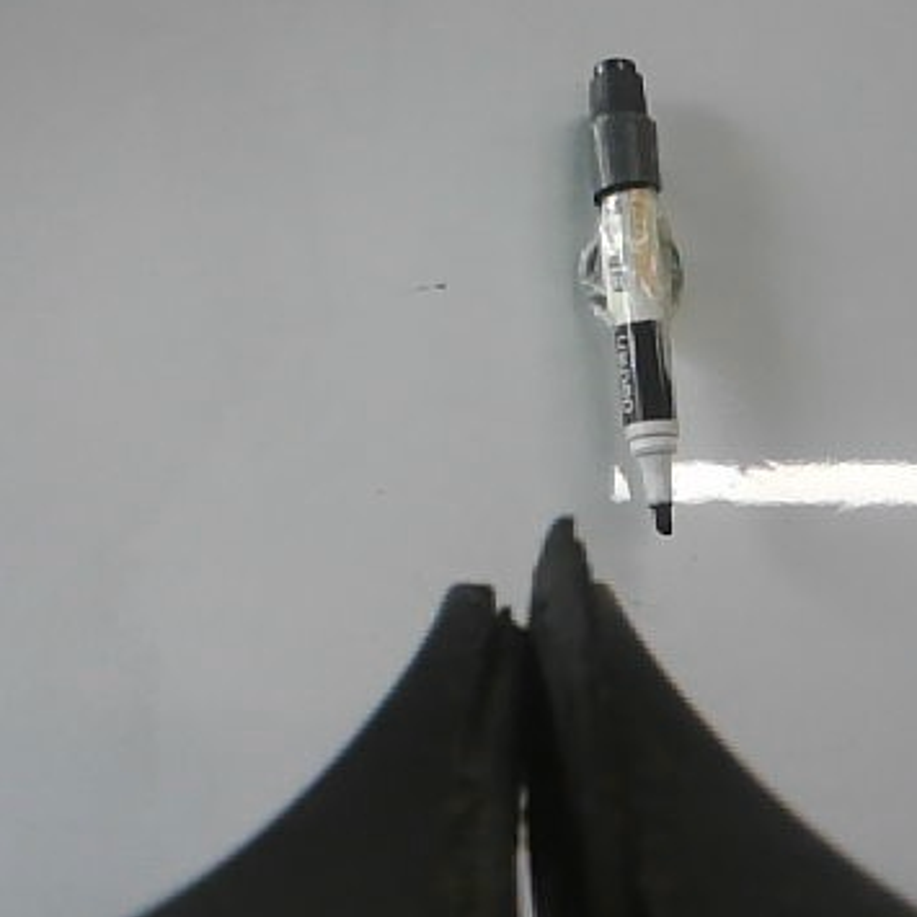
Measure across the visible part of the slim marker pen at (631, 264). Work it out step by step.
True span ≈ 12.2 cm
Edges: (631, 60), (631, 484)
Span in pixels = 484 - 60 = 424 px
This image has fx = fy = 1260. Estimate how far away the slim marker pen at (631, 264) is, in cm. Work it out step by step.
Distance from the camera = focal length · true span / span in pixels = 1260 · 12.2 / 424 = 36.3 cm
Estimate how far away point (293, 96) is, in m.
0.39
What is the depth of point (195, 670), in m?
0.36
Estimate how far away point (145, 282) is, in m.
0.38
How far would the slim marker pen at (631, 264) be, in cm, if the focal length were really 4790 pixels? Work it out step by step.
Distance from the camera = focal length · true span / span in pixels = 4790 · 12.2 / 424 = 137.8 cm
